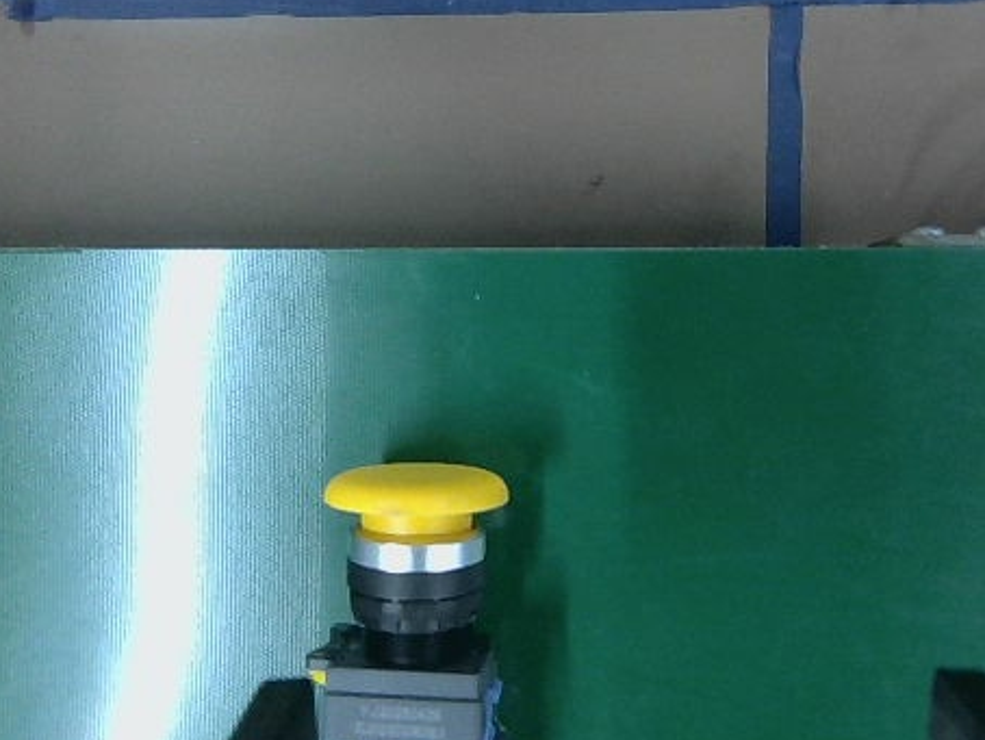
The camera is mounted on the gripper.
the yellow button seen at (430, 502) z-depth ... 20.9 cm.
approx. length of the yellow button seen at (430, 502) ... 3.8 cm.
